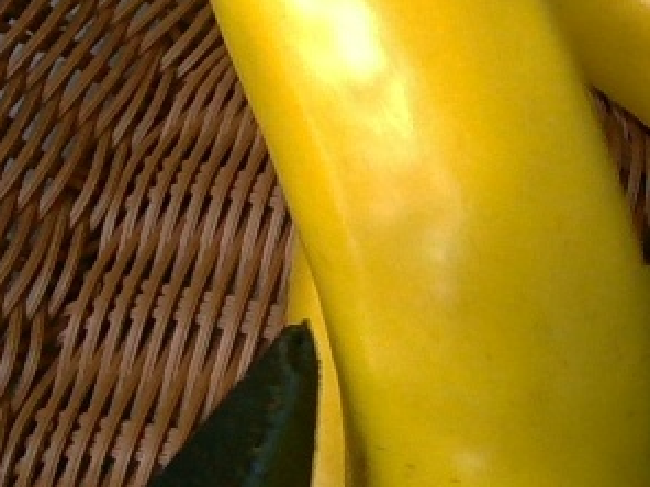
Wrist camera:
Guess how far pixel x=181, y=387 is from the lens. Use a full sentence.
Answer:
The camera sees pixel x=181, y=387 at a depth of 8.1 inches.
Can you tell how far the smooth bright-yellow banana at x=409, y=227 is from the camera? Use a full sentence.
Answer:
The smooth bright-yellow banana at x=409, y=227 is at a depth of 3.5 inches.
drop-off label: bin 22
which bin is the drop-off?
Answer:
The drop-off is bin 22.
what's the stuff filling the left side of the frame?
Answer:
It's brown woven wicker, like a basket.
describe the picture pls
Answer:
A close-up of shiny yellow bananas on brown woven wicker, with a dark pointed gripper tip poking in from the bottom.
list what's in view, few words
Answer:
Yellow bananas, brown wicker, dark gripper tip
